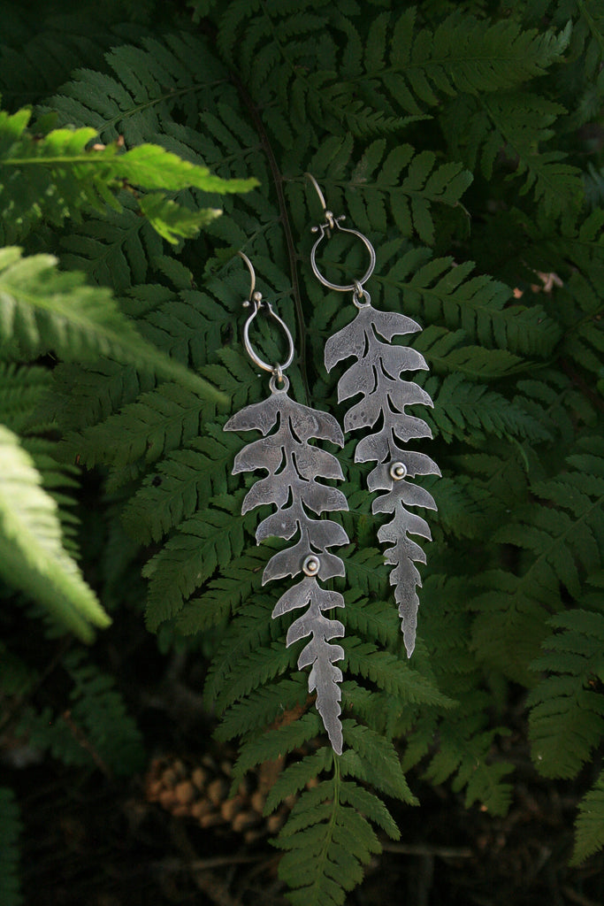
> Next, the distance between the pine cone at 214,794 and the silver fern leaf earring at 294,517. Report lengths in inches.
Around 2.8 in, point to point.
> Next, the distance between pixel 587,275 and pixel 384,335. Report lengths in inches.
Around 1.5 in, point to point.
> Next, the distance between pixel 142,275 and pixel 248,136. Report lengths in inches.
Around 1.1 in, point to point.
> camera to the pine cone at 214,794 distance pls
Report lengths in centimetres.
Looks like 16.7 cm.
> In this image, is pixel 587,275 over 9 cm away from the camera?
Yes.
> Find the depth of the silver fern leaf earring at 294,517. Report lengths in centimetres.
Roughly 12.3 cm.
